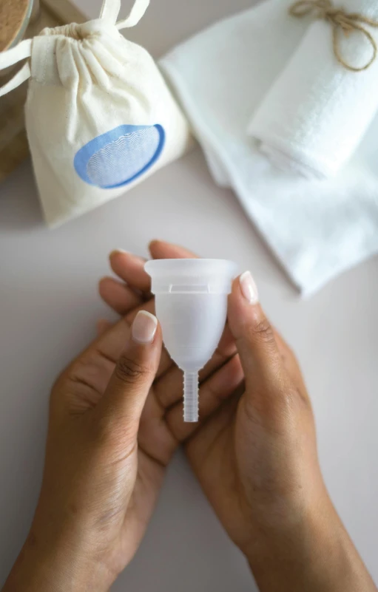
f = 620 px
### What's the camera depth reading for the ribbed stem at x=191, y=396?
0.231 m.

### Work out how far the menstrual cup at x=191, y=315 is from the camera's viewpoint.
0.217 m.

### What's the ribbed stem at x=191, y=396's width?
0.005 m.

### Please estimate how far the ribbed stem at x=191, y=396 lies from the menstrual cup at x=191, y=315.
0.034 m.

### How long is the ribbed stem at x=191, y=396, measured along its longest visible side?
0.019 m.

